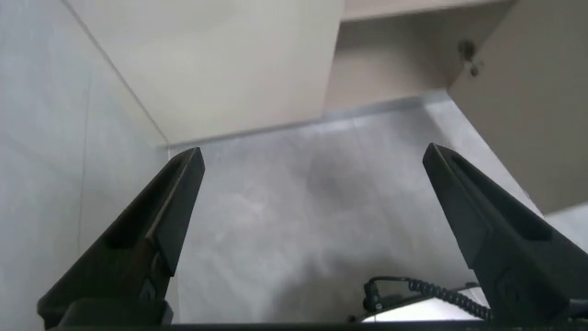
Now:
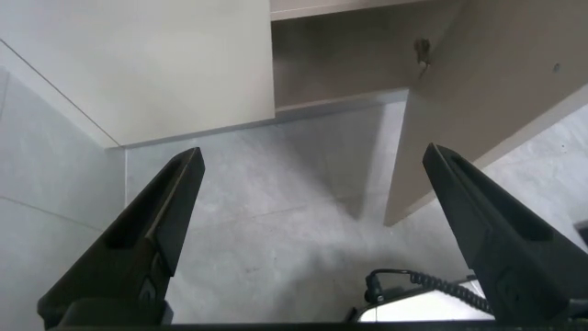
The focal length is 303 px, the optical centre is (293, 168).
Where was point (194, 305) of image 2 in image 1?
[245, 303]
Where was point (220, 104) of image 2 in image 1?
[274, 102]
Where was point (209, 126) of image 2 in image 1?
[257, 125]
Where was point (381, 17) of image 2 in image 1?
[421, 19]
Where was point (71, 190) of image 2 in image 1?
[133, 186]
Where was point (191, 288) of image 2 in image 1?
[242, 286]
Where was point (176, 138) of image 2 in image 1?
[219, 137]
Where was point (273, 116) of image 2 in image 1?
[319, 115]
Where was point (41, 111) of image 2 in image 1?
[110, 107]
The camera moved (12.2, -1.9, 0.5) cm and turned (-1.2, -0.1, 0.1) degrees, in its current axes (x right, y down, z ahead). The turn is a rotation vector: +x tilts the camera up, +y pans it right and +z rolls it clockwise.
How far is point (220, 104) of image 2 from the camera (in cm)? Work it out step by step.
Same point in image 1: (274, 102)
Lens distortion: small
Without the rotation = (274, 102) rotated by (1.2, 0.1, -0.1) degrees = (274, 95)
Shift in x = 274 - 220 = 54 px
Pixels from centre = 274 - 293 = -19 px
Depth = (focal length × move right - pixels from centre × move ahead) / shift = (303 × 12.2 - (-19) × 0.5) / 54 = (3696.6 - (-9.5)) / 54 = 3706.1 / 54 = 68.6 cm
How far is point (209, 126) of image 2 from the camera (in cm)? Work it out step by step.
Same point in image 1: (257, 125)
Lens distortion: small
Without the rotation = (257, 125) rotated by (1.2, 0.1, -0.1) degrees = (257, 119)
Shift in x = 257 - 209 = 48 px
Pixels from centre = 257 - 293 = -36 px
Depth = (focal length × move right - pixels from centre × move ahead) / shift = (303 × 12.2 - (-36) × 0.5) / 48 = (3696.6 - (-18)) / 48 = 3714.6 / 48 = 77.4 cm
